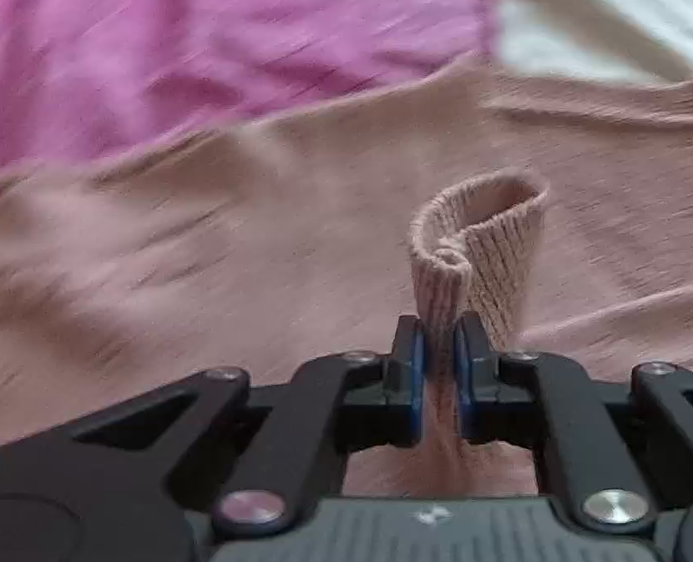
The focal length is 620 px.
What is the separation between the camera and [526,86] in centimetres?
32.0

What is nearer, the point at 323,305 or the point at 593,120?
the point at 323,305

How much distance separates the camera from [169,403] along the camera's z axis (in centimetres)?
9.3

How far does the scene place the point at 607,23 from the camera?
34.1 centimetres

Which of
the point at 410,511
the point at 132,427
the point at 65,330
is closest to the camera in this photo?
the point at 410,511

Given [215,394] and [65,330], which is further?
[65,330]

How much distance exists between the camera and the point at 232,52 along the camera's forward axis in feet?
1.11

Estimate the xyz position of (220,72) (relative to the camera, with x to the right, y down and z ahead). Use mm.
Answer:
(-73, -115, 331)

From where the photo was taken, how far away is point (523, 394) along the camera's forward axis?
0.10 metres

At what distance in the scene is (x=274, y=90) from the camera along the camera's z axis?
0.33 meters

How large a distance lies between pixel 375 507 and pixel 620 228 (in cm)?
26.3

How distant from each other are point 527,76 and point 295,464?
30.4cm

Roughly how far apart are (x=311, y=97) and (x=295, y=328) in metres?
0.13

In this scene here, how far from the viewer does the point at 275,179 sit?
0.971ft

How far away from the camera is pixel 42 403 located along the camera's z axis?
24.0 cm

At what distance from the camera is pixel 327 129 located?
308 millimetres

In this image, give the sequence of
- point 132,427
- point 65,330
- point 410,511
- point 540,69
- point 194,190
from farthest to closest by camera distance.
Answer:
1. point 540,69
2. point 194,190
3. point 65,330
4. point 132,427
5. point 410,511

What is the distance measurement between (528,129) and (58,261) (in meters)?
0.24

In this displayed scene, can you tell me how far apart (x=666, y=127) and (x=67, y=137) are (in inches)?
13.05

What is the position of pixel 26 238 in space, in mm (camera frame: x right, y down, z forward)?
(-149, -14, 260)

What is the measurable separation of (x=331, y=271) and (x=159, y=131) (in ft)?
0.42

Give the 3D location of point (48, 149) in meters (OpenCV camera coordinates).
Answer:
(-0.158, -0.062, 0.293)

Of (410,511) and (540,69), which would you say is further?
(540,69)
